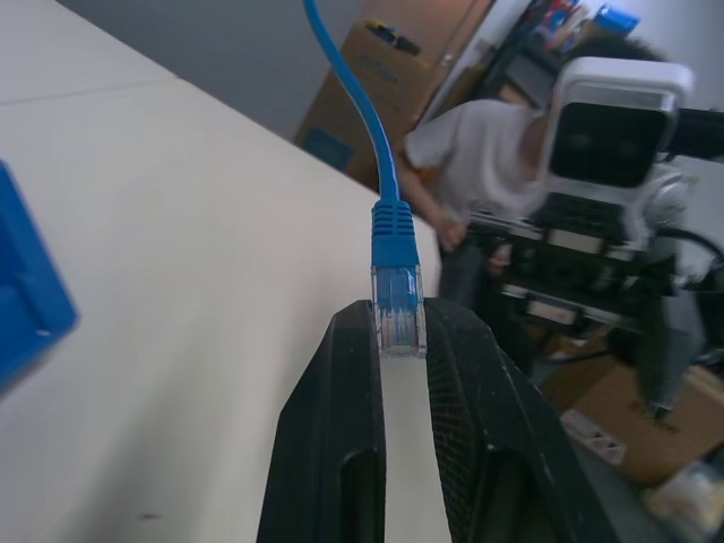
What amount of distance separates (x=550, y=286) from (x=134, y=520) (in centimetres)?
18.5

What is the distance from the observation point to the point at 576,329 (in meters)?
0.19

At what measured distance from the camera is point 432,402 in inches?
3.29

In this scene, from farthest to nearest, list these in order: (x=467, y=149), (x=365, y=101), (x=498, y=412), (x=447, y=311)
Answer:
1. (x=467, y=149)
2. (x=365, y=101)
3. (x=447, y=311)
4. (x=498, y=412)

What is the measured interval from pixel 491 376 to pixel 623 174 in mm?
149

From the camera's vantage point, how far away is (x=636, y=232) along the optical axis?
18.2 cm

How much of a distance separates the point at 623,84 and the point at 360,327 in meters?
0.15

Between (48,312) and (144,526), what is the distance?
0.09m

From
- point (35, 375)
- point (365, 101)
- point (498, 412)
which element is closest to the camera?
point (498, 412)

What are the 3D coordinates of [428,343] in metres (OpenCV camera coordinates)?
(0.013, 0.014, 0.090)

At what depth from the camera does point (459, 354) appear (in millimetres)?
72

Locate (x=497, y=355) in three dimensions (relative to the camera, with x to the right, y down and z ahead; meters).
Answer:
(0.022, 0.013, 0.072)

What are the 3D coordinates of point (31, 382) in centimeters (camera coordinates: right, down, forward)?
(-13.2, 4.4, 17.6)

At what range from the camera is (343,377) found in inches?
2.69

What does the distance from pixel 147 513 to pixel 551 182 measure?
207 mm

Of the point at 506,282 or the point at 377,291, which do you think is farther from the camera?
the point at 506,282

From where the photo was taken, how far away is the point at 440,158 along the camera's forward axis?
3.263 ft

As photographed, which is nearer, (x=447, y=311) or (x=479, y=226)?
(x=447, y=311)

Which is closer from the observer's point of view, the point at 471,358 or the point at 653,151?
the point at 471,358

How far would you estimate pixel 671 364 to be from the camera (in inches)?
5.60

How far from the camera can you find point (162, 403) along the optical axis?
0.20 metres

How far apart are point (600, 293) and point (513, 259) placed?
0.04 m

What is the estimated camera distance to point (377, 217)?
114 mm
